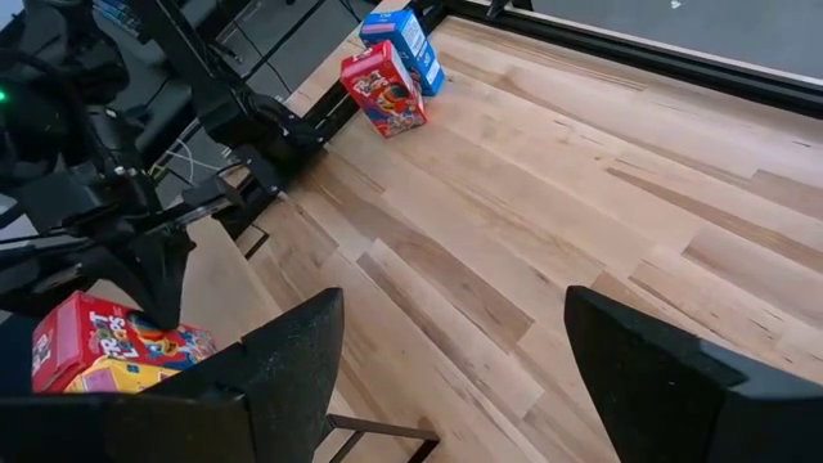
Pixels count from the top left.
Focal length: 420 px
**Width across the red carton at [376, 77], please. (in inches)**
3.1

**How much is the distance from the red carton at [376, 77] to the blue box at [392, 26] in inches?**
2.8

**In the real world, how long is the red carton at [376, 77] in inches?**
4.9

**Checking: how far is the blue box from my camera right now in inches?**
21.5

